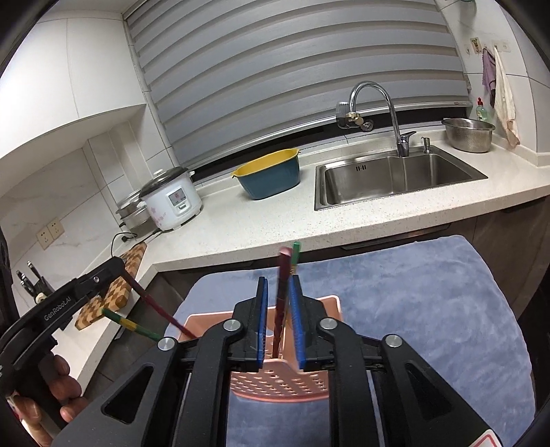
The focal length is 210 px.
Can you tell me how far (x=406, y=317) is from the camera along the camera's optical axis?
26.5cm

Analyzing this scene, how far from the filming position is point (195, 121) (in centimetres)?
94.9

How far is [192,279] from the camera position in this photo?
0.650 metres

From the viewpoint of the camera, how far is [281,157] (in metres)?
0.856

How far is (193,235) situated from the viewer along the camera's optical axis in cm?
71.6

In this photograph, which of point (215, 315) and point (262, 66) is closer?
point (215, 315)

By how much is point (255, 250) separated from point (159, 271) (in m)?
0.396

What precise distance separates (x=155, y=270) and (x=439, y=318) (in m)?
0.791

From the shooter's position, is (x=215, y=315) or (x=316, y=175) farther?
(x=316, y=175)

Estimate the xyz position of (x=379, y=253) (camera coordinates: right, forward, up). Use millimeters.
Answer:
(218, 412, -47)

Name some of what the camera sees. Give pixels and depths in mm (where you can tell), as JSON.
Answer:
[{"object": "basket", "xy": [278, 382], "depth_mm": 188}, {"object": "red chopstick", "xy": [162, 311]}]

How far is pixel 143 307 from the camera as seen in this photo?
57.5cm

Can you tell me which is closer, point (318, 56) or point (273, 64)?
point (318, 56)

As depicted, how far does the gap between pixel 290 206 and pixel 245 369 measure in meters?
0.592

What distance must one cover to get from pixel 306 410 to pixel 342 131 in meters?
1.036

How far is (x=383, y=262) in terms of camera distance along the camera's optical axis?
1.264 ft

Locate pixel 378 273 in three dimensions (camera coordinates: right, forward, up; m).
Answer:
(0.195, 0.369, -0.080)

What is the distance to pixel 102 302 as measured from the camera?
18.73 inches
